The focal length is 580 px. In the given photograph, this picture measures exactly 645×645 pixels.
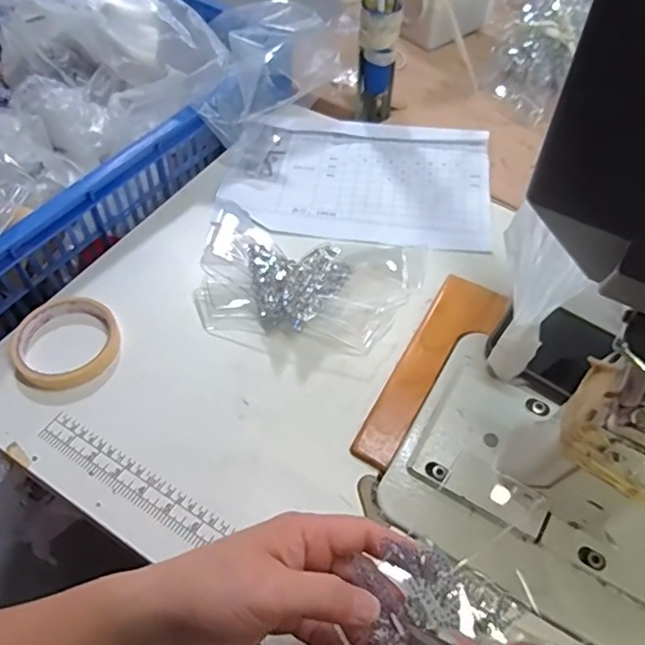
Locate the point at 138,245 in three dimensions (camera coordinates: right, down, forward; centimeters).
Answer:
(-18.9, -8.0, 58.8)

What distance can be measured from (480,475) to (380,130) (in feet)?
1.422

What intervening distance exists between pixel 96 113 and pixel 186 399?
14.73 inches

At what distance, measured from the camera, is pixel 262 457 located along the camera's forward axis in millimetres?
451

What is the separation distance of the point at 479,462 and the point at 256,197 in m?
0.364

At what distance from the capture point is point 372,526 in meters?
0.311

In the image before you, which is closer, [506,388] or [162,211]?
[506,388]

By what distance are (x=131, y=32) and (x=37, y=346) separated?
0.447 metres

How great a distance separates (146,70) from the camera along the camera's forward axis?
28.67 inches

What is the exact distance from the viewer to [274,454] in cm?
45.4

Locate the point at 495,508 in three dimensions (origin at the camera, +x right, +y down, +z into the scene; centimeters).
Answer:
(12.4, 13.3, 42.3)

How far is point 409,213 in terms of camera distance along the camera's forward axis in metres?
0.625

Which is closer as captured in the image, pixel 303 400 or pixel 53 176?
pixel 303 400

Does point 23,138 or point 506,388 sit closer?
point 506,388

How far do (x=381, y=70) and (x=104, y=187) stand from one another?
0.341 meters

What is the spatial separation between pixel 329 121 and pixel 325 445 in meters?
0.419

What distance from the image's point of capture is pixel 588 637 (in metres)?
0.391

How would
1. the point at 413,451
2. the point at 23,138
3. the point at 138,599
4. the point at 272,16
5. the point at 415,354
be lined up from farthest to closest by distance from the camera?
the point at 272,16 → the point at 23,138 → the point at 415,354 → the point at 413,451 → the point at 138,599

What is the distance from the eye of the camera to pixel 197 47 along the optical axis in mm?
696

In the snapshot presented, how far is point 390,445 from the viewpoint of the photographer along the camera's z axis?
0.456 metres

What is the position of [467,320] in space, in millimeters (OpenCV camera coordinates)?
(126, -2, 509)

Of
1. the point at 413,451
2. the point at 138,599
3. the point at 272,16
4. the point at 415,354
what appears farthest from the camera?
the point at 272,16

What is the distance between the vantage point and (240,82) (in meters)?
0.649
